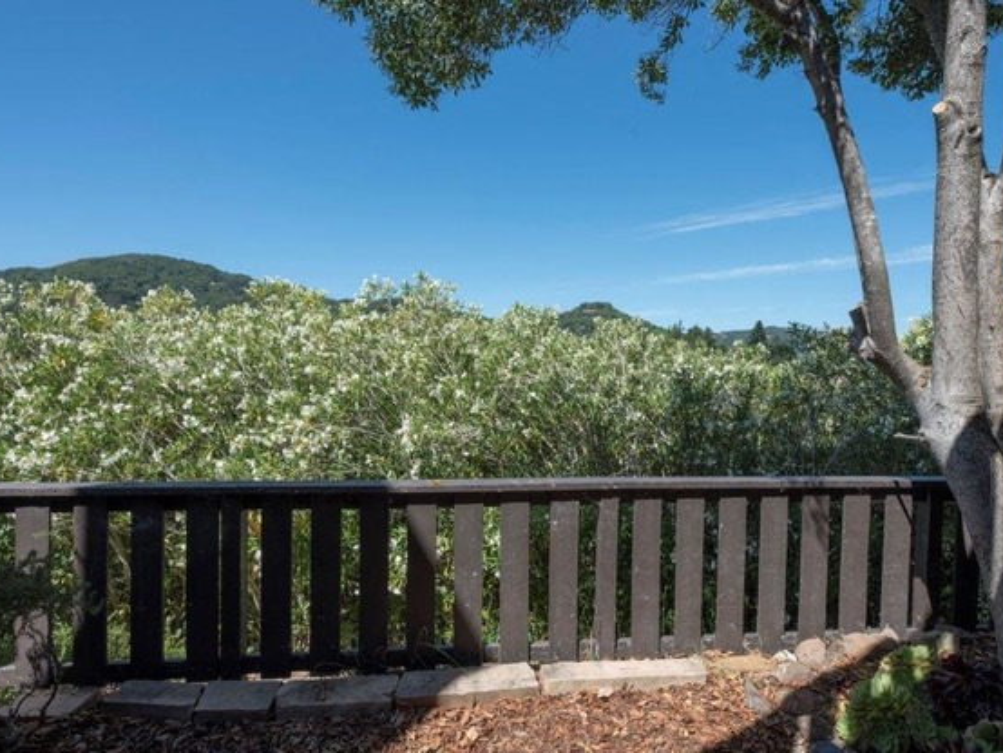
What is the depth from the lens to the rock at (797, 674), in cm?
270.1
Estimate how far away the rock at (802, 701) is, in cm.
248.8
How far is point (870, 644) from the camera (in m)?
2.902
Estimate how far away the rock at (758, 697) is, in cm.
249.6
